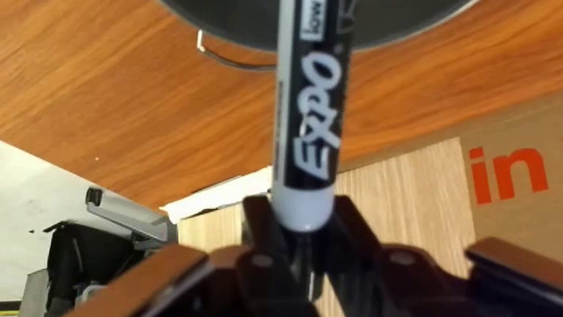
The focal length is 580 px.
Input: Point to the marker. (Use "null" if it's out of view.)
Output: (319, 52)
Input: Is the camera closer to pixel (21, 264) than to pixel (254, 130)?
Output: no
